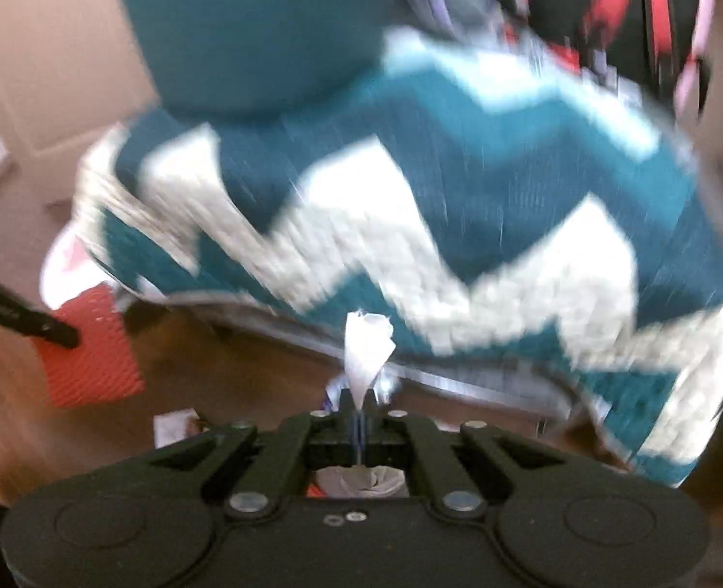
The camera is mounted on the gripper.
The camera depth at the point at [366, 288] is 270 mm.
From the camera's viewpoint, the farther of the point at [326, 31] and the point at [97, 423] is the point at [97, 423].
Measured from the camera, the point at [365, 377] is 121 mm away.
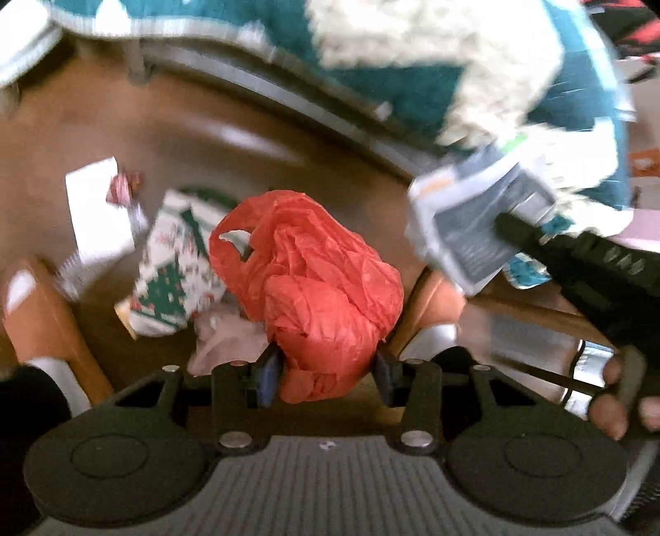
The camera depth at the point at [513, 188] is 180 mm.
From the camera's viewpoint, the farther of the point at [98, 151] and the point at [332, 424] is the point at [332, 424].
Measured from the camera, the point at [79, 254] is 334 mm away.
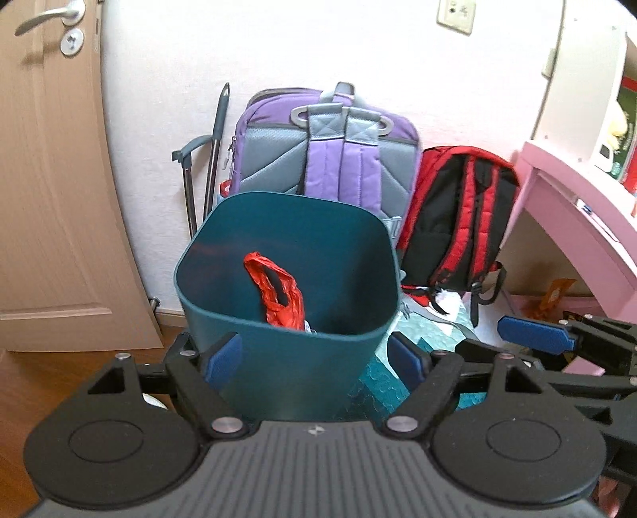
The camera depth at the point at [241, 225] is 412 mm.
From the camera's viewpoint, the farther of the point at [346, 341] and the point at [533, 140] is the point at [533, 140].
Measured from the camera, the point at [86, 91] is 359 mm away.
